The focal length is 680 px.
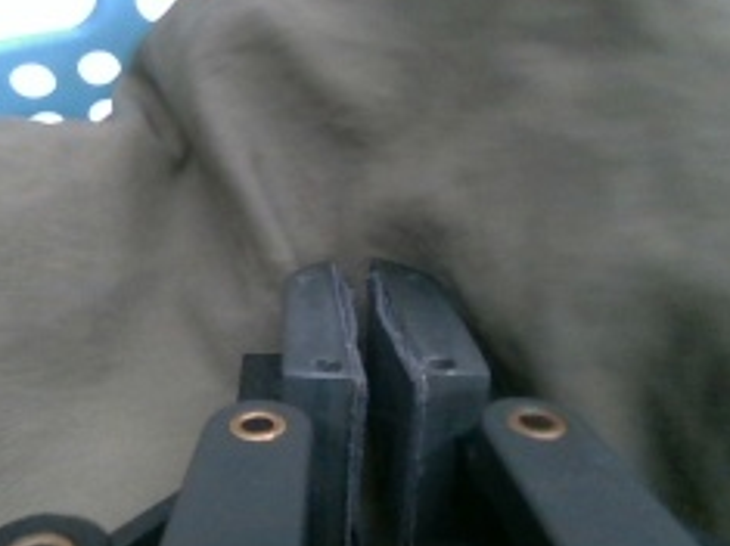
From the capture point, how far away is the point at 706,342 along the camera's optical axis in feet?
0.270

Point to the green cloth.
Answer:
(557, 144)

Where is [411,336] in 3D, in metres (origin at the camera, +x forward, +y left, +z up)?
(0.086, -0.006, -0.008)

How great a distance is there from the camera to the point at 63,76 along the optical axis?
0.474 ft

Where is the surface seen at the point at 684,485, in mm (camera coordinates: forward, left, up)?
(85, -38, -26)

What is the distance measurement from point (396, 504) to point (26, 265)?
8.9 centimetres

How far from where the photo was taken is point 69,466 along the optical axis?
0.356ft

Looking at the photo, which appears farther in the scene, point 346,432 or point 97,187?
point 97,187

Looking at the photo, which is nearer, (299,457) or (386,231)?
(299,457)

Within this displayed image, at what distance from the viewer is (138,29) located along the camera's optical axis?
0.477ft

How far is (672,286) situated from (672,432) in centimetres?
1.8

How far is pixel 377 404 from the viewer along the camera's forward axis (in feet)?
0.304

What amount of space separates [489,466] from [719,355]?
0.032 m

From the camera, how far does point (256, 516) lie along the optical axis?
0.058m

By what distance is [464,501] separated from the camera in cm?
8.1

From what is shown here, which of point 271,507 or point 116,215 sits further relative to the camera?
point 116,215

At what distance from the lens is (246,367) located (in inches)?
3.56

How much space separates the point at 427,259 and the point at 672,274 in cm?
3.2
